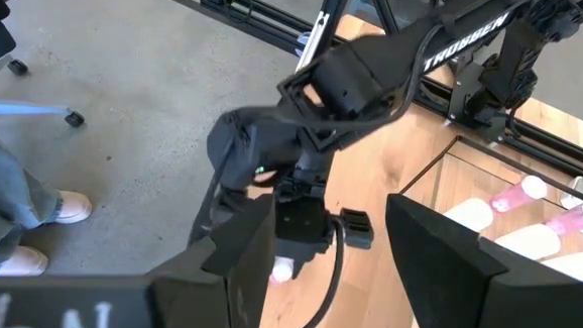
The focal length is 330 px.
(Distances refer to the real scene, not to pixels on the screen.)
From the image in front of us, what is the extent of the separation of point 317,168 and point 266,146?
7.1cm

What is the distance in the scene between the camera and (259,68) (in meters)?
1.77

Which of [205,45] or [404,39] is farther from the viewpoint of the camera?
[205,45]

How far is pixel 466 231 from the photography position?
0.08 meters

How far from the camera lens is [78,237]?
1195 mm

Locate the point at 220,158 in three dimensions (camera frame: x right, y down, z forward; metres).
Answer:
(-0.064, -0.005, 0.296)

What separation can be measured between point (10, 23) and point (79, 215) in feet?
3.82

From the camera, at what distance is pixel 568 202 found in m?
0.43

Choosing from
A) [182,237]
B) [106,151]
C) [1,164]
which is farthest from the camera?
[106,151]

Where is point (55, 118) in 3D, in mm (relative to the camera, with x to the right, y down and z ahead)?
(-1021, -197, 1411)

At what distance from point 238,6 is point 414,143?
19.24 inches

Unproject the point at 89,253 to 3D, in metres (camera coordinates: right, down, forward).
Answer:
(-0.725, 0.322, 1.176)

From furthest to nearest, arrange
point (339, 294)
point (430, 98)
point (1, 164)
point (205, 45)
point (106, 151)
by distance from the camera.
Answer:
point (205, 45) > point (106, 151) > point (1, 164) > point (430, 98) > point (339, 294)

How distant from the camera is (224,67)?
1728 millimetres

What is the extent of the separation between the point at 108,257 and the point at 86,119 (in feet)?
2.10

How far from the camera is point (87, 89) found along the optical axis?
151.2 cm

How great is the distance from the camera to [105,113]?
4.810ft

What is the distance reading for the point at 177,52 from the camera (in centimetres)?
171.9

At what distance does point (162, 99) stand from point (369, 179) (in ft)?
4.19

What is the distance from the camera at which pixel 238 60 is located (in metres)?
1.77

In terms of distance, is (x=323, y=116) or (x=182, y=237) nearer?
(x=323, y=116)

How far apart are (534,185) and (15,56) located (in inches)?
80.05

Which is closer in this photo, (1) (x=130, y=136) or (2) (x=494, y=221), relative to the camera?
(2) (x=494, y=221)
